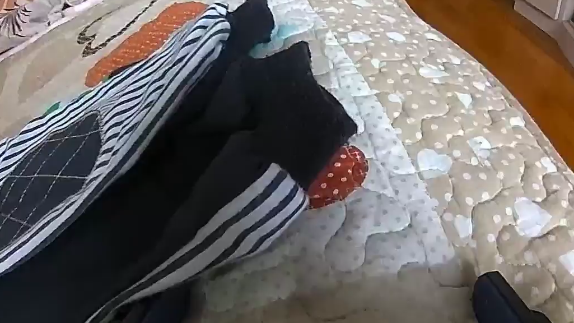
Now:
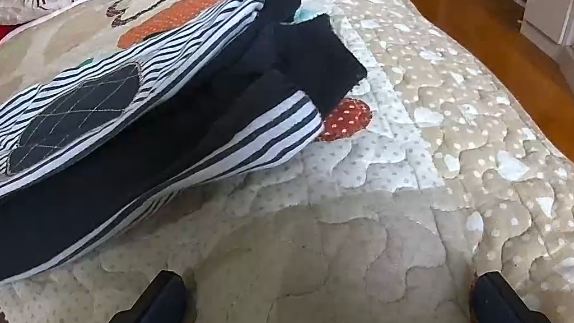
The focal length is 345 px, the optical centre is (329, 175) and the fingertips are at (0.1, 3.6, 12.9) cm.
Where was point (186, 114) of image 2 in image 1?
[150, 183]
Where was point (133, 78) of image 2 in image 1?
[95, 134]
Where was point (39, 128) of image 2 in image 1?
[10, 193]
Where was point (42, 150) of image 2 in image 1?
[13, 224]
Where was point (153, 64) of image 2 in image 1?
[115, 115]
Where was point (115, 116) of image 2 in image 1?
[78, 188]
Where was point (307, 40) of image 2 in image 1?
[279, 86]
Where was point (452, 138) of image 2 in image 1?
[463, 190]
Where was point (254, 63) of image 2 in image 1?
[221, 117]
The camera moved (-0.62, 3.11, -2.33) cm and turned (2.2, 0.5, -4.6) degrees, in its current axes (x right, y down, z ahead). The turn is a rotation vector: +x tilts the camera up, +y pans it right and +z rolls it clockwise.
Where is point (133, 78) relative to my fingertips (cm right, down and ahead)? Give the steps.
In image 1: (95, 134)
Lens distortion: too large to triangulate
Depth by eye ≈ 16.9 cm
Right of the camera ≈ -11.2 cm
Down from the camera ≈ -5.5 cm
Offset = (right, down, depth) − fingertips = (-11.2, -5.5, 16.9) − (0.1, 3.6, 12.9) = (-11.3, -9.1, 4.0) cm
Would closing now pinch that exact spot? no
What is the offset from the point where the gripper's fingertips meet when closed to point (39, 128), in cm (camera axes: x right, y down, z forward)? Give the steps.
In image 1: (10, 193)
Lens distortion: too large to triangulate
Depth by eye ≈ 15.9 cm
Right of the camera ≈ -18.4 cm
Down from the camera ≈ -3.0 cm
Offset = (right, down, depth) − fingertips = (-18.4, -3.0, 15.9) − (0.1, 3.6, 12.9) = (-18.5, -6.6, 3.0) cm
Would closing now pinch that exact spot? no
